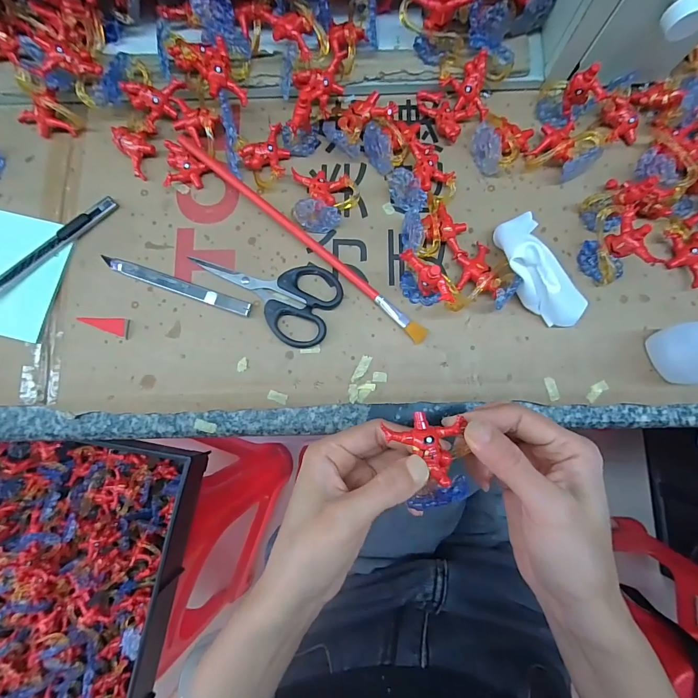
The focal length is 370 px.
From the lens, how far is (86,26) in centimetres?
29.2

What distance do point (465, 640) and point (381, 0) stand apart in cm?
55.1

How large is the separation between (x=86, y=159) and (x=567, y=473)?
442 millimetres

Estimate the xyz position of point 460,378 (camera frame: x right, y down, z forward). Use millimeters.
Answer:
(89, 23, 291)

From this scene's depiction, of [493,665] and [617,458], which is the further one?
[617,458]

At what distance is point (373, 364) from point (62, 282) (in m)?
0.263

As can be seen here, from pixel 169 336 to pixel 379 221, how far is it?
0.198 m

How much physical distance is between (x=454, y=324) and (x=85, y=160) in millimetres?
350

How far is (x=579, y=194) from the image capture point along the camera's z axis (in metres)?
0.313

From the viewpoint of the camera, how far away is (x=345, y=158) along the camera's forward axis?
0.320 meters

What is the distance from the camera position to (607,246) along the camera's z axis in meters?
0.283

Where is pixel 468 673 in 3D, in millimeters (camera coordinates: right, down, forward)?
(100, 272, 307)

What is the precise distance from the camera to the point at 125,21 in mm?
303

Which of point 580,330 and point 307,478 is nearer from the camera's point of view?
point 307,478

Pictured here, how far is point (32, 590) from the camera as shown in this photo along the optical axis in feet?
1.483

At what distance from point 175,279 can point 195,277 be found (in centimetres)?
1.6

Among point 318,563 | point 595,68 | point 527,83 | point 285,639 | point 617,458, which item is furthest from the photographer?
point 617,458

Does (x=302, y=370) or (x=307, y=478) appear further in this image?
(x=302, y=370)

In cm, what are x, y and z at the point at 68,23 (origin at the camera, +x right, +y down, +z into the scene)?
(-21.6, -25.1, 28.2)

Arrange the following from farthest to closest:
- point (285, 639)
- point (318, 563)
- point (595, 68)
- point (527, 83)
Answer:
point (527, 83) → point (595, 68) → point (285, 639) → point (318, 563)

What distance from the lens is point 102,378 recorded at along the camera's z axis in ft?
0.958

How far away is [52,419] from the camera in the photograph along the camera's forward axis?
0.295 m

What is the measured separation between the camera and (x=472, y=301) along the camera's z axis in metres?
0.301
